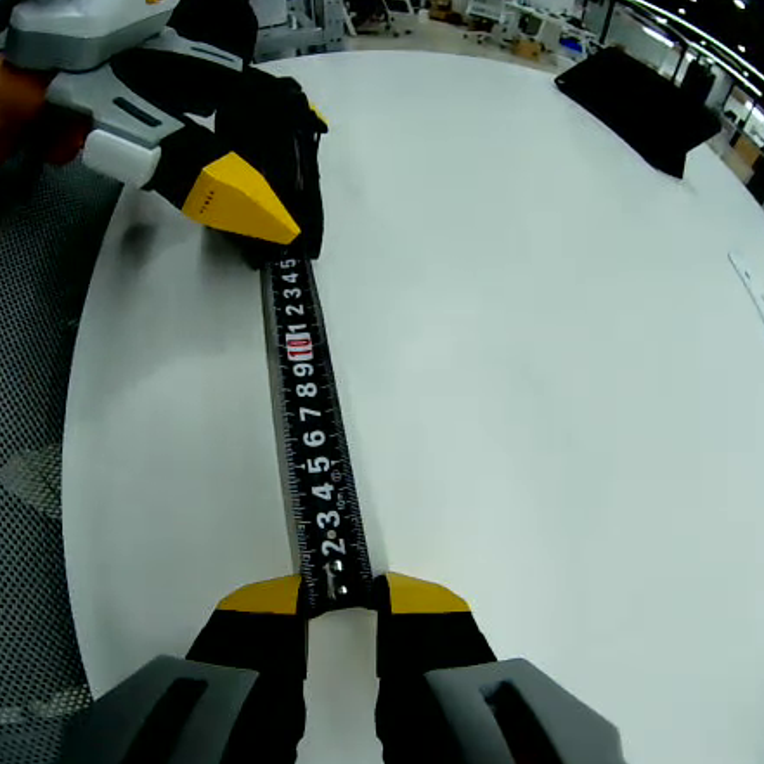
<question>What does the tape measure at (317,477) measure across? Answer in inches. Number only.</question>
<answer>1</answer>
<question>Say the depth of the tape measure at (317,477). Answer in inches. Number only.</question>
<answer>5</answer>
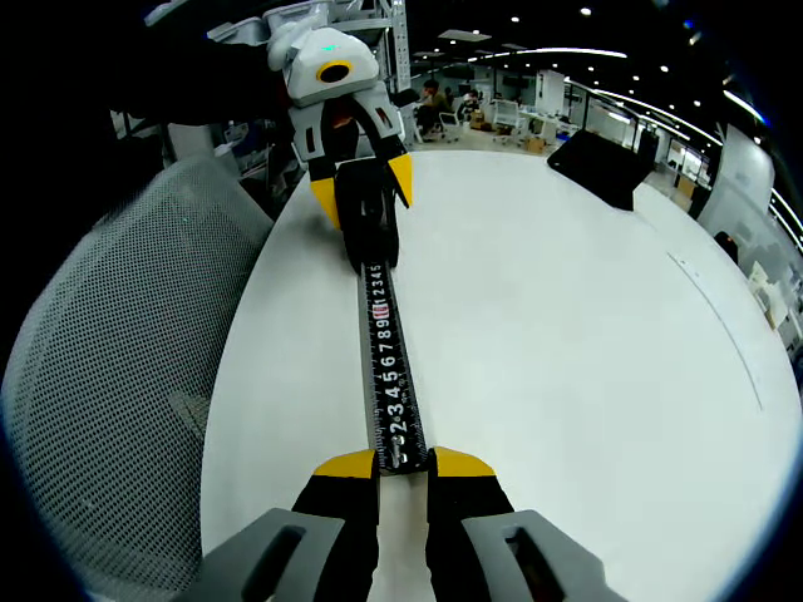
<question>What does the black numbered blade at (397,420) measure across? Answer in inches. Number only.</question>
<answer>1</answer>
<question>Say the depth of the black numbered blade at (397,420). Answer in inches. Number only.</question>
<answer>5</answer>
